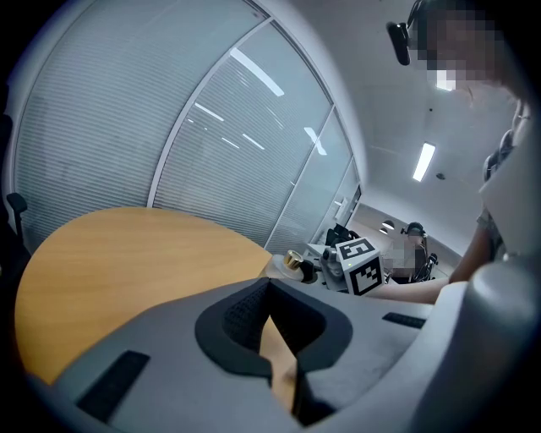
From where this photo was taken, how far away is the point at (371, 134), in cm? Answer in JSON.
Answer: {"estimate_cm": 209.9}
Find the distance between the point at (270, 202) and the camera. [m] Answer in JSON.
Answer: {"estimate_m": 1.187}
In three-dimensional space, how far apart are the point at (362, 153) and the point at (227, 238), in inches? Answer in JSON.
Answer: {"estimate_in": 116.8}
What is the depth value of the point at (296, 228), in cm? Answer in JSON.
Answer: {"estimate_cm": 168.6}
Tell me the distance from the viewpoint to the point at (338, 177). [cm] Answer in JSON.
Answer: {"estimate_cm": 186.8}
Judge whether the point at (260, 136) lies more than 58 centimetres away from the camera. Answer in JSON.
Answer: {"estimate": true}
